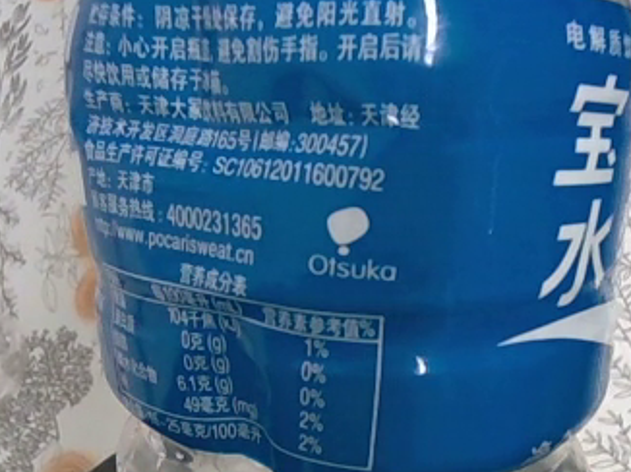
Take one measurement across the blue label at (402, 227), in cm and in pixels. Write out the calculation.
Actual size: about 5.4 cm
Opposite edges: (91, 227), (620, 227)
Size in the image = 620 - 91 = 529 px
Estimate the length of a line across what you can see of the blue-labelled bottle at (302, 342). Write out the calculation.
Actual size: about 5.4 cm
Opposite edges: (103, 342), (608, 342)
Size in the image = 608 - 103 = 505 px
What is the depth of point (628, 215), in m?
0.35
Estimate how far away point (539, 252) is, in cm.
6.9
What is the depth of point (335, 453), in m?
0.07
